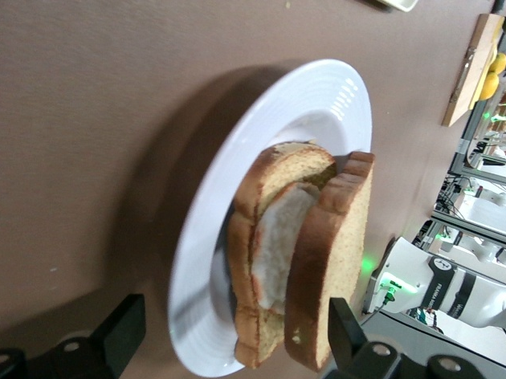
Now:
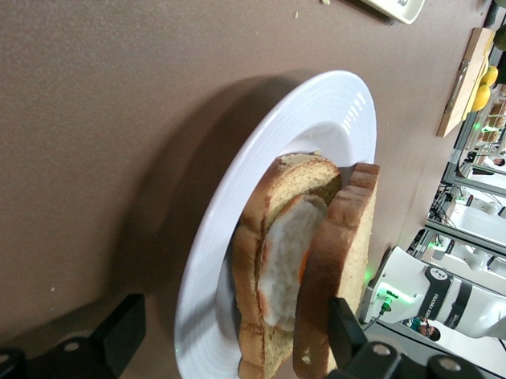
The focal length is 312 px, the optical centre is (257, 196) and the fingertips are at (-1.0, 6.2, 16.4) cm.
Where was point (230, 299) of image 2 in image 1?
[226, 283]
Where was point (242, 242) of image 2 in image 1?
[236, 228]
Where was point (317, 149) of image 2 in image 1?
[312, 138]
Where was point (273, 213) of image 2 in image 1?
[266, 200]
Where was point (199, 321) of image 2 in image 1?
[193, 303]
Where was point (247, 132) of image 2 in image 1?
[235, 120]
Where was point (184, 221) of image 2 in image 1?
[178, 207]
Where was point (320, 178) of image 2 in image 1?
[314, 166]
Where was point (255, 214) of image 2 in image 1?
[248, 201]
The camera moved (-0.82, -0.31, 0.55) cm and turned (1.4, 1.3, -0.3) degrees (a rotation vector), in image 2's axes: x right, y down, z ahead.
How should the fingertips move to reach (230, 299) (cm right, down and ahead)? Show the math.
In image 1: (226, 283)
Lens distortion: small
Without the rotation = (226, 283) rotated by (-1.4, -1.3, 0.3) degrees = (218, 291)
Disparity in x = 218 − 230 = -12 px
Pixels from centre = 218 − 257 = -39 px
Depth = (focal length × move right − pixels from centre × move ahead) / disparity = (312 × (-0.82) − (-39) × 0.55) / (-12) = (-255.84 − (-21.45)) / (-12) = -234.39 / (-12) = 19.5 cm
Right of the camera = (x − centre x) × depth / focal length = (230 − 257) × 19.5 / 312 = -1.7 cm
Down from the camera = (y − centre y) × depth / focal length = (299 − 196) × 19.5 / 312 = 6.4 cm
Offset = (right, down, depth) − fingertips = (-1.7, 6.4, 19.5) − (-1.0, 6.2, 16.4) = (-0.7, 0.2, 3.1) cm
Would closing now pinch that exact spot? no
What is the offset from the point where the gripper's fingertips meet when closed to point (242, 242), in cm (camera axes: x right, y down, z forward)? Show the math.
In image 1: (236, 228)
Lens distortion: small
Without the rotation = (236, 228) rotated by (-1.4, -1.3, 0.3) degrees = (229, 236)
Disparity in x = 229 − 242 = -13 px
Pixels from centre = 229 − 257 = -28 px
Depth = (focal length × move right − pixels from centre × move ahead) / disparity = (312 × (-0.82) − (-28) × 0.55) / (-13) = (-255.84 − (-15.4)) / (-13) = -240.44 / (-13) = 18.5 cm
Right of the camera = (x − centre x) × depth / focal length = (242 − 257) × 18.5 / 312 = -0.9 cm
Down from the camera = (y − centre y) × depth / focal length = (242 − 196) × 18.5 / 312 = 2.7 cm
Offset = (right, down, depth) − fingertips = (-0.9, 2.7, 18.5) − (-1.0, 6.2, 16.4) = (0.1, -3.5, 2.1) cm
Would closing now pinch that exact spot? no
